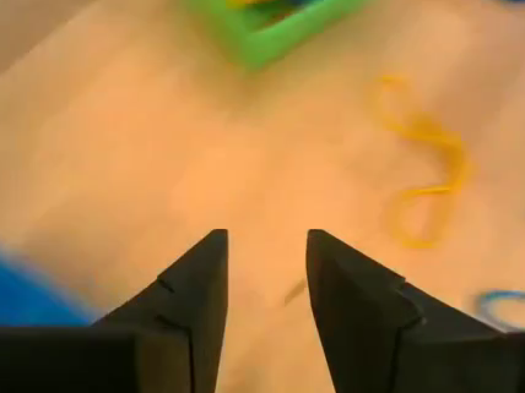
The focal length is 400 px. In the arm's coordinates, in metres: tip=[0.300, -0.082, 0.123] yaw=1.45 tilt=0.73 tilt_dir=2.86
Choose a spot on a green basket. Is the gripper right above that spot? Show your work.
Green basket: at (256, 44)
Spot straight below the gripper: (216, 291)
Offset right in the image ≈ 0.018 m
Offset up in the image ≈ 0.139 m
Image right, in the arm's axes = (cos(yaw), sin(yaw)) = (cos(1.45), sin(1.45)) = (0.121, 0.993)
Image up, in the arm's axes = (-sin(yaw), cos(yaw)) = (-0.993, 0.121)
Move = offset right · image right + offset up · image up = 0.018 · (0.121, 0.993) + 0.139 · (-0.993, 0.121) = (-0.136, 0.035) m
Goal = tip + move = (0.300, -0.082) + (-0.136, 0.035) = (0.164, -0.047) m
Distance to move = √((-0.136)² + 0.035²) = 0.140 m
Lined up (within 0.02 m)? 0.140 ≥ 0.02, so no
